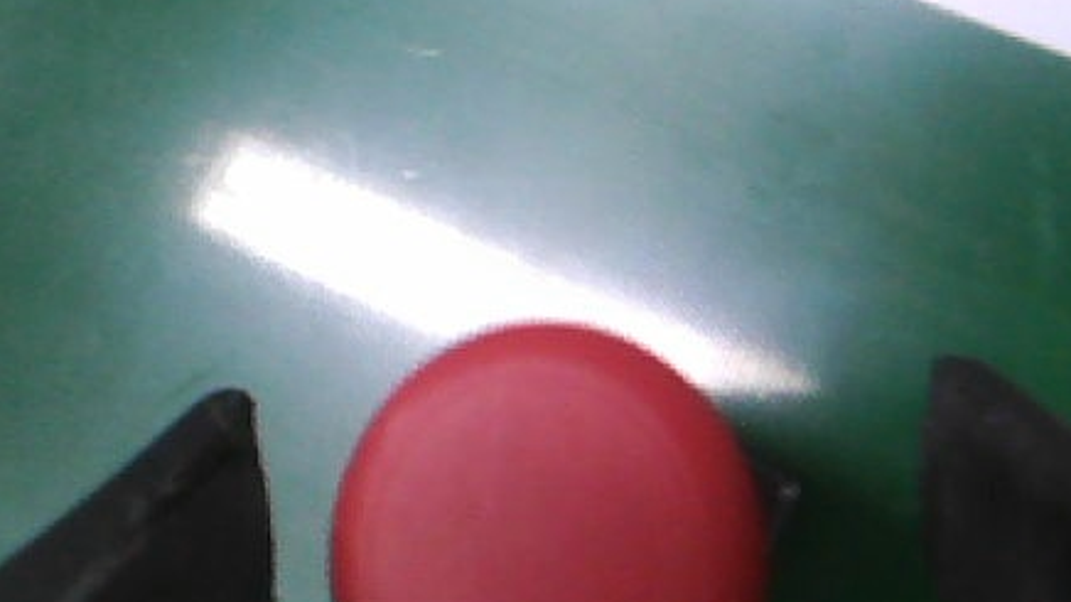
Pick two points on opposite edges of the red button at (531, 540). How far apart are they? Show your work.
True size ≈ 3.7 cm
Endpoints: (332, 540), (765, 540)
Size in the image = 765 - 332 = 433 px
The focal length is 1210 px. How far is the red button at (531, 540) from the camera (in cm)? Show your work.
Distance from the camera = focal length · true size / size in the image = 1210 · 3.7 / 433 = 10.3 cm
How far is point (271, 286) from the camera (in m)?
0.187
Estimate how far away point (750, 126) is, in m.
0.182
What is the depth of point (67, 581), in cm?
8.1
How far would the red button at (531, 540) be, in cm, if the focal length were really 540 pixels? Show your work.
Distance from the camera = focal length · true size / size in the image = 540 · 3.7 / 433 = 4.6 cm
